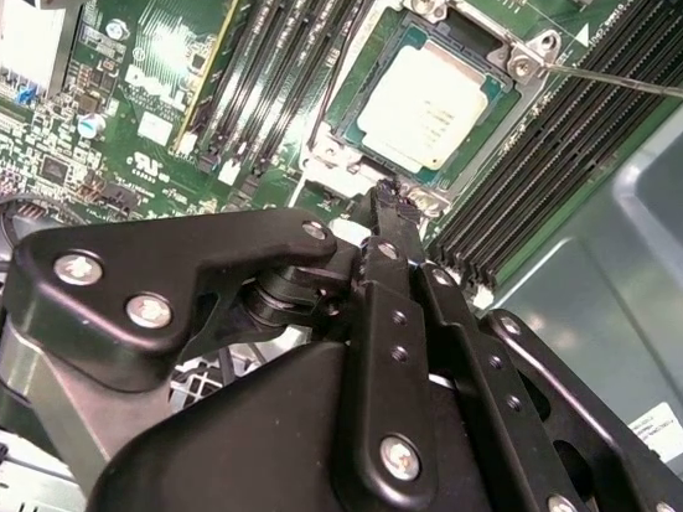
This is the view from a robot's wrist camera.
Question: Which is nearer to us in this shot, pixel (346, 466) or pixel (614, 184)?
Options: pixel (614, 184) | pixel (346, 466)
Answer: pixel (346, 466)

Question: Depth estimate for the seated cpu at pixel (431, 99), please.
Options: 19.4 centimetres | 32.8 centimetres
Answer: 19.4 centimetres

Question: The seated cpu at pixel (431, 99) from pixel (614, 184), distance?
Options: 15.8 centimetres | 9.3 centimetres
Answer: 9.3 centimetres

Question: How far does pixel (578, 21) sit from pixel (673, 62)?
Options: 9.2 centimetres | 4.2 centimetres
Answer: 4.2 centimetres

Question: Farther one, pixel (314, 491) or pixel (578, 21)?
Options: pixel (578, 21) | pixel (314, 491)
Answer: pixel (578, 21)

